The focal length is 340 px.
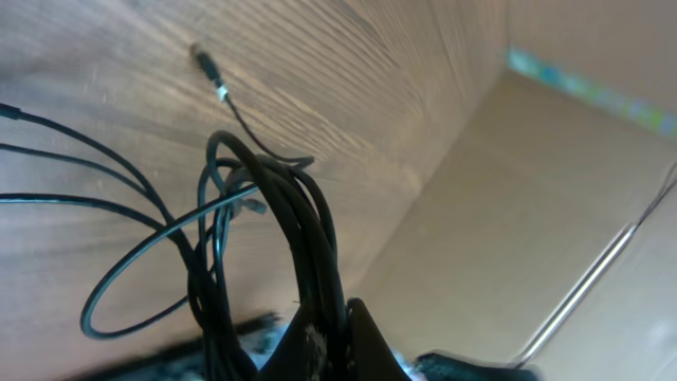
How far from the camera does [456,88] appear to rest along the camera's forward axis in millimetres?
724

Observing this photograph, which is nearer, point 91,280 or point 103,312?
point 91,280

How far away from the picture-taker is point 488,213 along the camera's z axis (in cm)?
89.7

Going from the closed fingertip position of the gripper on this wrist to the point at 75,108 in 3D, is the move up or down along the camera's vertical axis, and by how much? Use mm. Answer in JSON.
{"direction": "up", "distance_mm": 89}

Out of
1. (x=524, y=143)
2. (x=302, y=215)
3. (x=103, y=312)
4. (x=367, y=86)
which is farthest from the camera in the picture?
(x=524, y=143)

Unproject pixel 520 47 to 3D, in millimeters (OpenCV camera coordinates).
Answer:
(434, -345, 814)

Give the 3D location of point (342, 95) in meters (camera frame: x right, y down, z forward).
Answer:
(0.004, -0.122, 0.439)

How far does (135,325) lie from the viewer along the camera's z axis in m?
0.389

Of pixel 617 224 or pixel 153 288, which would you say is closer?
pixel 153 288

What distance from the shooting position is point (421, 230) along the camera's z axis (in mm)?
966

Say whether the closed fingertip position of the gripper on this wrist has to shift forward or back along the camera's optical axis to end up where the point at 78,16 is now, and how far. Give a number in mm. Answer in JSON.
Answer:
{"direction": "forward", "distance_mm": 105}

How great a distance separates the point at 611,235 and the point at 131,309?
94.4 centimetres

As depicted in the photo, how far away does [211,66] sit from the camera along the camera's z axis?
280 mm

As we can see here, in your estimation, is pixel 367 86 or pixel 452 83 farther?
pixel 452 83

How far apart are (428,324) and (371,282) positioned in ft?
0.634

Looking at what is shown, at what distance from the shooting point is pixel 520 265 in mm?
851

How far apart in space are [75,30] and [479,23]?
24.93 inches

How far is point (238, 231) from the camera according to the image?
1.424 feet

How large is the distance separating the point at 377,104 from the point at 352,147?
7.4cm

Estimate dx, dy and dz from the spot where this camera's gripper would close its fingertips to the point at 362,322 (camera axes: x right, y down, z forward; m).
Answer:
(0.006, -0.005, -0.020)

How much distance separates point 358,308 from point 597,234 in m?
0.927

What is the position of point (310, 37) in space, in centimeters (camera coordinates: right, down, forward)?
(-2.9, -15.5, 34.4)

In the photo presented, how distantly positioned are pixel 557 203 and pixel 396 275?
45.2 centimetres

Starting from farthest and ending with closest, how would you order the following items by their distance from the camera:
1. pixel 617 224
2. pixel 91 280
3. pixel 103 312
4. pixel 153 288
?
pixel 617 224
pixel 153 288
pixel 103 312
pixel 91 280

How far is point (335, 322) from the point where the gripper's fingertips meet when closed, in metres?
0.017

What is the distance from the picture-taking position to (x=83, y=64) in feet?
0.704

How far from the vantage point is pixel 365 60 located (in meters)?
0.433
